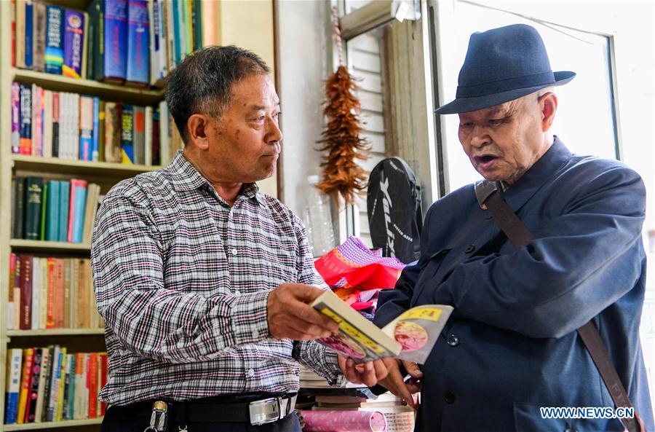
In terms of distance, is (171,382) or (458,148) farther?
(458,148)

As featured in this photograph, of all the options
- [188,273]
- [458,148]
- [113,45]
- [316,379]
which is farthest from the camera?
[113,45]

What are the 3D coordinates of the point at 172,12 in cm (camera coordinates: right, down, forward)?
(-69, -90, 311)

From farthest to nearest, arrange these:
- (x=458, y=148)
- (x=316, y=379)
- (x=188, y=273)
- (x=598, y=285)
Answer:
(x=458, y=148)
(x=316, y=379)
(x=188, y=273)
(x=598, y=285)

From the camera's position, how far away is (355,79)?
9.73 feet

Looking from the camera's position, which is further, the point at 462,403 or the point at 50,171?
the point at 50,171

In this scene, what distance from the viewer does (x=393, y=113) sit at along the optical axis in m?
2.95

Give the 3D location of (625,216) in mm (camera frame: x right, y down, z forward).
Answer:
(569, 1, 1341)

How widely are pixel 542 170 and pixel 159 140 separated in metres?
2.27

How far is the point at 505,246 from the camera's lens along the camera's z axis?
57.3 inches

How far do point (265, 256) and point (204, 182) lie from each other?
234 mm

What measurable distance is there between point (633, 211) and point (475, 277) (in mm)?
328

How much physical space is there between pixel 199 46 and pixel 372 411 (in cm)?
166

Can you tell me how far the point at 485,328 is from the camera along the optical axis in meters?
1.41

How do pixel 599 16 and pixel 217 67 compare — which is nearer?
pixel 217 67

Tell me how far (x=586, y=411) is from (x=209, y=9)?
7.30 feet

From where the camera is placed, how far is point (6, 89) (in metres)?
3.04

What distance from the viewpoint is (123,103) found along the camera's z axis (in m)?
3.43

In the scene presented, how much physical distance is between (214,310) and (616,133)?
2.14 metres

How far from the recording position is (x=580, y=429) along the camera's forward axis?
130 centimetres

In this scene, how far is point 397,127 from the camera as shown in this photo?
115 inches

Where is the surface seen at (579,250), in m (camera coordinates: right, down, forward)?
(0.46, 0.06, 1.29)

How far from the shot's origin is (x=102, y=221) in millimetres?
1579
